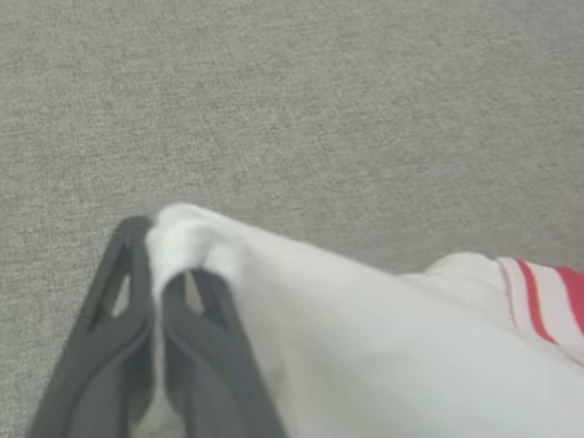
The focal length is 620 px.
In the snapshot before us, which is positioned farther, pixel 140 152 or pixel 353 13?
pixel 353 13

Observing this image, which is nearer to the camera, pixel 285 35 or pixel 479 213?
pixel 479 213

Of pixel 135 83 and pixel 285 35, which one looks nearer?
pixel 135 83

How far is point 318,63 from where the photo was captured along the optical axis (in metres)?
0.257

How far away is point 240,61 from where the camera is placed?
25.3cm

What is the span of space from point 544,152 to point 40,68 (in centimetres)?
19.8

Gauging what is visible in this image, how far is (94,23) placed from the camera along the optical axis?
10.26 inches

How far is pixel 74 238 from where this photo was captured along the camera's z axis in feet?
0.626

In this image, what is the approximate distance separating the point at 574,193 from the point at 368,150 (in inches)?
2.85

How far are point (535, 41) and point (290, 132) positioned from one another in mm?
128

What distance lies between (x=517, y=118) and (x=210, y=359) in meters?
0.209

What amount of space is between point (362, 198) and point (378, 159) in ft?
0.065

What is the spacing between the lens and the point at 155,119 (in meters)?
0.227

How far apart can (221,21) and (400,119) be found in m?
0.092

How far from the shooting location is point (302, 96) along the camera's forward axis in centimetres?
24.3

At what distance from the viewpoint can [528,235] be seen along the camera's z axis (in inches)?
8.60

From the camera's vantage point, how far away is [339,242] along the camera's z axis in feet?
0.671

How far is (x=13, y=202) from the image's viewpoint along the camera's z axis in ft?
0.640

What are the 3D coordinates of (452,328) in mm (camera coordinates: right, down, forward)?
(30, 21, 124)

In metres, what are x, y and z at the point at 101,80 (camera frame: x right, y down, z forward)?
(-0.075, -0.056, 0.236)

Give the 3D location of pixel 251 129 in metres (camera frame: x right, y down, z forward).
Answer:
(-0.015, -0.034, 0.230)
